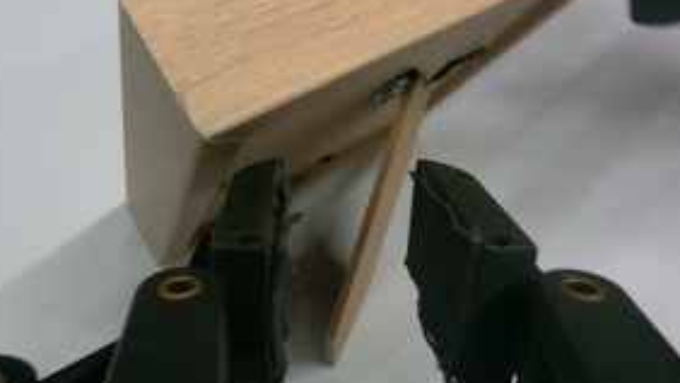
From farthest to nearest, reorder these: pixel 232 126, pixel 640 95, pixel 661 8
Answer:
pixel 640 95, pixel 661 8, pixel 232 126

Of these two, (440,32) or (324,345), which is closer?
(440,32)

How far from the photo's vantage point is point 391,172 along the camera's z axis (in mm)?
135

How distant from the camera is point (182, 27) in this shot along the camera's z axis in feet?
0.25

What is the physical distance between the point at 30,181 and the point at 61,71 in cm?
6.1

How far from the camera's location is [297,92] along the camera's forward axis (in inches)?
3.13

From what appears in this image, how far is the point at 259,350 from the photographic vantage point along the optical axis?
8.0 cm

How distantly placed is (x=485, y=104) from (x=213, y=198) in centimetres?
17.1

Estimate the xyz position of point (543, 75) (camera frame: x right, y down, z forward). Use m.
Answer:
(0.098, -0.056, 0.260)

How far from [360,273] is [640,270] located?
0.12 metres

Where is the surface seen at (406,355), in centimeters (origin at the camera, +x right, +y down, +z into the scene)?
(2.1, 5.3, 17.0)

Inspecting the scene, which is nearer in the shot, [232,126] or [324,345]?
[232,126]

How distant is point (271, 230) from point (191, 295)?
1.7 centimetres

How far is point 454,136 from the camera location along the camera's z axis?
22.9cm

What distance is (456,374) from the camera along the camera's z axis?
0.09 metres

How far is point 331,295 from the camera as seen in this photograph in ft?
0.59

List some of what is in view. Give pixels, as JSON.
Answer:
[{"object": "small metal hinge", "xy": [401, 85]}]

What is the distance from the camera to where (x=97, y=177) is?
194 millimetres
